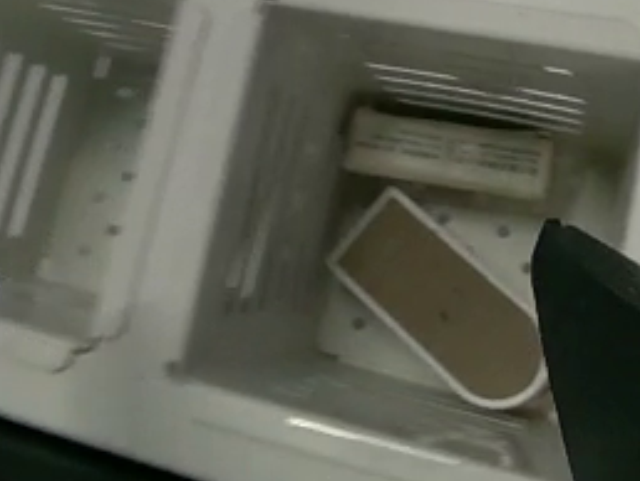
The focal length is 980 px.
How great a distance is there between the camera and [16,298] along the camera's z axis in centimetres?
23.2

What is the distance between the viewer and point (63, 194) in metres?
0.307

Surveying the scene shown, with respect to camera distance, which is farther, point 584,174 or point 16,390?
point 584,174

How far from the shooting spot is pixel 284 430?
17.7 cm

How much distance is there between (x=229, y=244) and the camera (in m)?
0.196

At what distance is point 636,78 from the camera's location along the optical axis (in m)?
0.180

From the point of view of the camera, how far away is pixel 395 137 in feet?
0.827

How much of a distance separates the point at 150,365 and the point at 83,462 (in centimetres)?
2.2

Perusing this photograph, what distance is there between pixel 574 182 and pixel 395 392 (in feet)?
0.259

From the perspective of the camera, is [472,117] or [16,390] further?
[472,117]

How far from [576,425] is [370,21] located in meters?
0.086

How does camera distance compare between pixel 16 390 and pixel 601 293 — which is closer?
pixel 601 293

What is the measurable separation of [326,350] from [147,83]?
0.339ft

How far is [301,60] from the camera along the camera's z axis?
206 millimetres

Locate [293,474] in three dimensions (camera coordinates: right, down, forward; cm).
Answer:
(-0.5, 4.0, 17.6)

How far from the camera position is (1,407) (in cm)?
18.9

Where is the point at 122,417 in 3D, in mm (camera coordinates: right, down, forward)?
(-36, 32, 184)

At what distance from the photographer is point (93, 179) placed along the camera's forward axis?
12.10 inches

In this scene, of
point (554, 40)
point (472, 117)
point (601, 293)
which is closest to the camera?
point (601, 293)

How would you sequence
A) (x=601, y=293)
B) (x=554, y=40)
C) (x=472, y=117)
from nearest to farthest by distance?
(x=601, y=293) → (x=554, y=40) → (x=472, y=117)

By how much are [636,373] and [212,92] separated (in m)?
0.104

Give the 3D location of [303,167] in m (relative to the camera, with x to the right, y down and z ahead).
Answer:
(-0.004, -0.017, 0.226)
